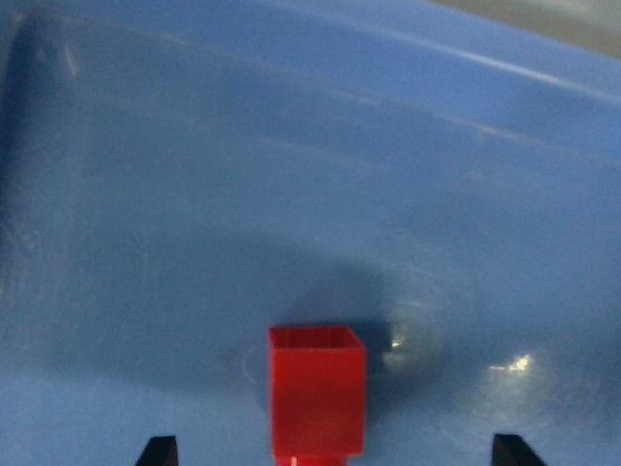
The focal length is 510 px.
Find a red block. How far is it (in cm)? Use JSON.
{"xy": [318, 363], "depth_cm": 17.3}
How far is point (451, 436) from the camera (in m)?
0.212
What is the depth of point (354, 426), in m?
0.175
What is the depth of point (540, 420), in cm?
21.5
